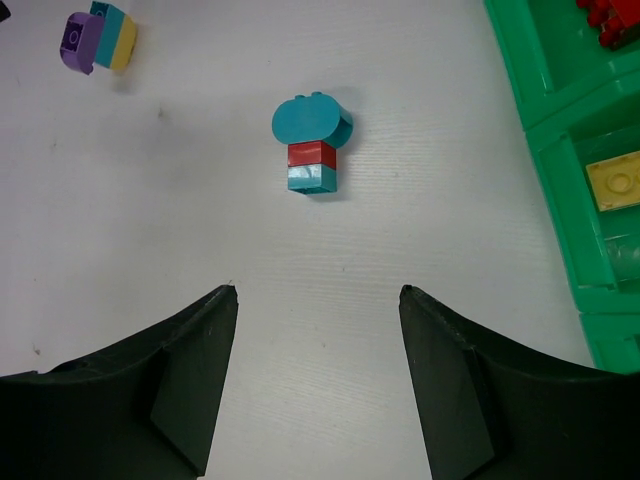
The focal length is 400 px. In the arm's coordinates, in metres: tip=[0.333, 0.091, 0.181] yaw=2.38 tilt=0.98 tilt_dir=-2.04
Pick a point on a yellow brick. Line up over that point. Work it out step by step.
Yellow brick: pixel (614, 177)
Where the gripper would land: (413, 277)
Gap right in the picture ~ 0.132 m
Gap up in the picture ~ 0.064 m
Picture right, in the arm's axes = (cos(yaw), sin(yaw)) = (cos(2.38), sin(2.38)) = (-0.724, 0.690)
Picture up, in the arm's axes = (-sin(yaw), cos(yaw)) = (-0.690, -0.724)
Move = gap right * picture right + gap up * picture up = 0.132 * (-0.724, 0.690) + 0.064 * (-0.690, -0.724) = (-0.140, 0.045) m
Target = tip + move = (0.333, 0.091) + (-0.140, 0.045) = (0.193, 0.136) m
Length of the move = sqrt((-0.140)**2 + 0.045**2) = 0.147 m
Lined up already (within 0.02 m)? 0.147 >= 0.02, so no
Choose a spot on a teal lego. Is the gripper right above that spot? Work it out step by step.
Teal lego: pixel (307, 179)
Where the gripper would land: (413, 277)
Gap right in the picture ~ -0.077 m
Gap up in the picture ~ 0.080 m
Picture right, in the arm's axes = (cos(yaw), sin(yaw)) = (cos(2.38), sin(2.38)) = (-0.724, 0.690)
Picture up, in the arm's axes = (-sin(yaw), cos(yaw)) = (-0.690, -0.724)
Move = gap right * picture right + gap up * picture up = -0.077 * (-0.724, 0.690) + 0.080 * (-0.690, -0.724) = (0.001, -0.111) m
Target = tip + move = (0.333, 0.091) + (0.001, -0.111) = (0.334, -0.020) m
Length of the move = sqrt(0.001**2 + (-0.111)**2) = 0.111 m
Lined up (within 0.02 m)? 0.111 >= 0.02, so no
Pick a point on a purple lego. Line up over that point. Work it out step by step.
Purple lego: pixel (83, 32)
Where the gripper would land: (413, 277)
Gap right in the picture ~ -0.318 m
Gap up in the picture ~ 0.254 m
Picture right, in the arm's axes = (cos(yaw), sin(yaw)) = (cos(2.38), sin(2.38)) = (-0.724, 0.690)
Picture up, in the arm's axes = (-sin(yaw), cos(yaw)) = (-0.690, -0.724)
Move = gap right * picture right + gap up * picture up = -0.318 * (-0.724, 0.690) + 0.254 * (-0.690, -0.724) = (0.055, -0.403) m
Target = tip + move = (0.333, 0.091) + (0.055, -0.403) = (0.388, -0.312) m
Length of the move = sqrt(0.055**2 + (-0.403)**2) = 0.407 m
Lined up already (within 0.02 m)? 0.407 >= 0.02, so no
